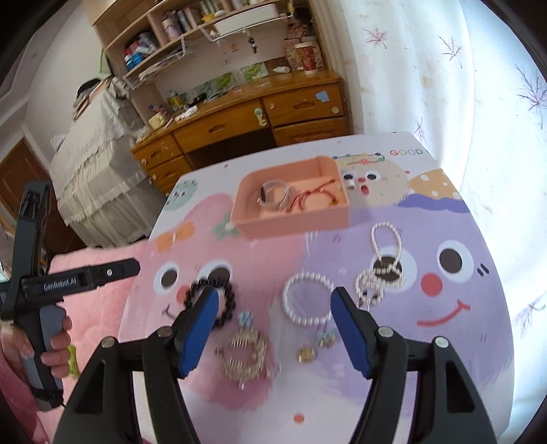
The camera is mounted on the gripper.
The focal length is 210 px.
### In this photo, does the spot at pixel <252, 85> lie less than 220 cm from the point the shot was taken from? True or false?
true

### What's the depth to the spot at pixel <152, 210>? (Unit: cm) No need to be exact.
approximately 127 cm

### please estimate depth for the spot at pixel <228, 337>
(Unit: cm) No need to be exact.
approximately 25 cm

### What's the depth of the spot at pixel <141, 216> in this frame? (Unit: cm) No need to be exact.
approximately 123 cm

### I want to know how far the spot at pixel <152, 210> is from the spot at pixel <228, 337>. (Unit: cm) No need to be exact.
approximately 133 cm

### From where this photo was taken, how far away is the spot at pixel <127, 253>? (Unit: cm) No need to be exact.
approximately 66 cm

